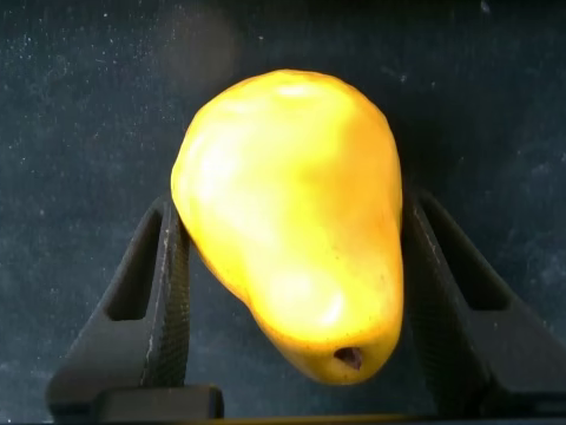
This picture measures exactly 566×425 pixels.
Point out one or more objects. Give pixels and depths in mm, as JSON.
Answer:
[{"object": "yellow pear", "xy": [289, 224], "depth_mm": 84}]

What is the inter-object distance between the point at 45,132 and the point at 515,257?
0.187 m

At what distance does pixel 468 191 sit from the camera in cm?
14.6

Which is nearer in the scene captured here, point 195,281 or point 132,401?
point 132,401

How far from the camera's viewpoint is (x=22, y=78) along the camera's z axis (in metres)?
0.123

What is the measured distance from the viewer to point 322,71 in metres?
0.127

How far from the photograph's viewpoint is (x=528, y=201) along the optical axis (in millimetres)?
148

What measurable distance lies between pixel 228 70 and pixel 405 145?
0.067 m

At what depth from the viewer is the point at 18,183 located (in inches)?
5.42

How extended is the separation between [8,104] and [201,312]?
0.358 ft

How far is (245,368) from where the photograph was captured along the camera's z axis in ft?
0.598

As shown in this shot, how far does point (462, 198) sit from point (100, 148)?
13.5 cm

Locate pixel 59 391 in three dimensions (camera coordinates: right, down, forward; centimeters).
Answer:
(-4.0, 3.2, 6.5)

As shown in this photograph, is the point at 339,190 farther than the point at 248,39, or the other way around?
the point at 248,39

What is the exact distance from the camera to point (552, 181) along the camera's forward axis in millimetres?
145

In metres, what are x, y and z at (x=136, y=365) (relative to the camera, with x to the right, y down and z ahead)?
(-0.028, 0.029, 0.070)

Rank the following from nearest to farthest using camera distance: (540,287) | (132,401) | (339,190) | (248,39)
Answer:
(132,401), (339,190), (248,39), (540,287)

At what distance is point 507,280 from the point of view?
16.3cm
